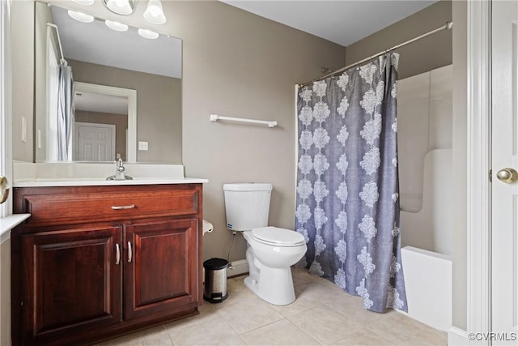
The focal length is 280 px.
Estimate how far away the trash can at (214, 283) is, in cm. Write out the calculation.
Edge pixels: (216, 257), (216, 302)
Physical span: about 32.1 cm
Span in pixels = 302 - 257 = 45 px
Depth = focal length * physical span / span in pixels = 280 * 32.1 / 45 = 199.7 cm
